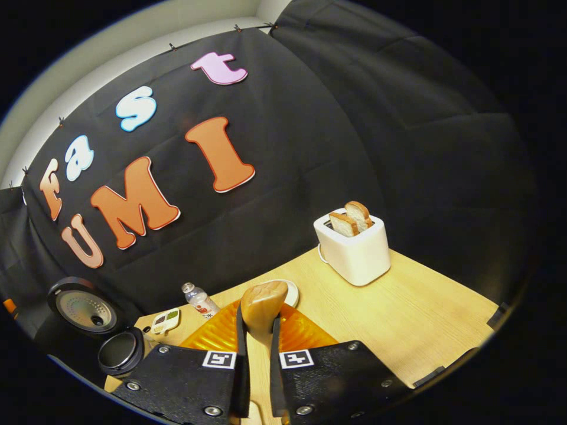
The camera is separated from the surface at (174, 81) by 49 cm.
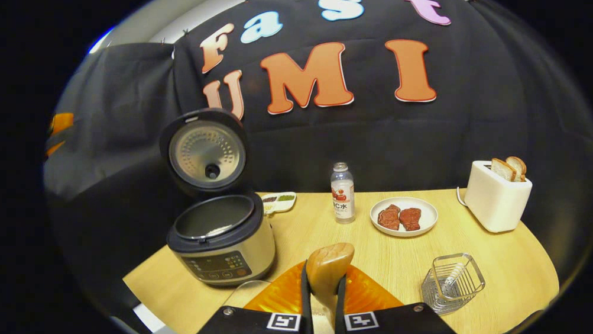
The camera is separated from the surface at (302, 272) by 12 cm.
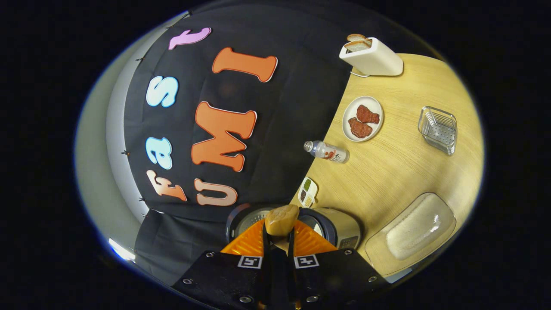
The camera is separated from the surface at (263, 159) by 75 cm.
